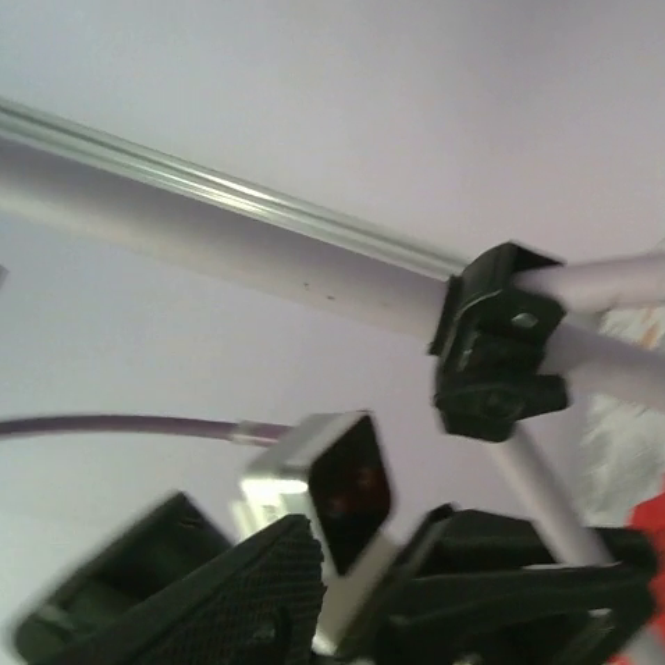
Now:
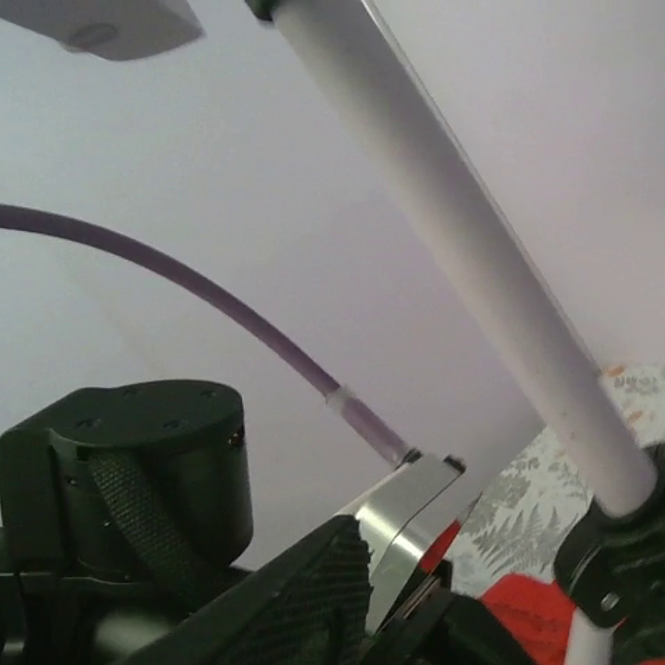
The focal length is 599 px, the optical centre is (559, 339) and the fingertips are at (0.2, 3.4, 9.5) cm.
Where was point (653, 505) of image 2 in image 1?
[450, 307]
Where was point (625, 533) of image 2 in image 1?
[443, 349]
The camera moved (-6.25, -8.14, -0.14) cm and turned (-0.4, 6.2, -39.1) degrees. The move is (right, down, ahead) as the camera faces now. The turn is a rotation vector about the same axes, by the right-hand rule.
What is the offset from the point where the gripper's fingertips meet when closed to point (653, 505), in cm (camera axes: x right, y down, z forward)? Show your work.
Same point in image 1: (450, 307)
Lens distortion: small
With the camera's turn undone = (450, 307) rotated by (0.4, -6.2, 39.1) degrees = (434, 218)
Shift in y = 218 - 505 = -287 px
Pixels from centre = 218 - 339 = -121 px
Depth = (focal length * move down - pixels from centre * move ahead) / shift = (599 * (-8.14) - (-121) * (-0.14)) / (-287) = (-4875.86 - 16.94) / (-287) = -4892.8 / (-287) = 17.0 cm
Right of the camera = (x - centre x) * depth / focal length = (653 - 559) * 17.0 / 599 = 2.7 cm
Down from the camera = (y - centre y) * depth / focal length = (505 - 339) * 17.0 / 599 = 4.7 cm
Offset = (right, down, depth) - fingertips = (2.7, 4.7, 17.0) - (0.2, 3.4, 9.5) = (2.5, 1.3, 7.5) cm
Between the fingers? no
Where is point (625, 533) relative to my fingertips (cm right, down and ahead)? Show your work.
Same point in image 1: (443, 349)
Lens distortion: small
With the camera's turn undone = (443, 349) rotated by (0.4, -6.2, 39.1) degrees = (401, 246)
Shift in y = 246 - 533 = -287 px
Pixels from centre = 246 - 339 = -93 px
Depth = (focal length * move down - pixels from centre * move ahead) / shift = (599 * (-8.14) - (-93) * (-0.14)) / (-287) = (-4875.86 - 13.02) / (-287) = -4888.88 / (-287) = 17.0 cm
Right of the camera = (x - centre x) * depth / focal length = (625 - 559) * 17.0 / 599 = 1.9 cm
Down from the camera = (y - centre y) * depth / focal length = (533 - 339) * 17.0 / 599 = 5.5 cm
Offset = (right, down, depth) - fingertips = (1.9, 5.5, 17.0) - (0.2, 3.4, 9.5) = (1.7, 2.1, 7.5) cm
Between the fingers? no
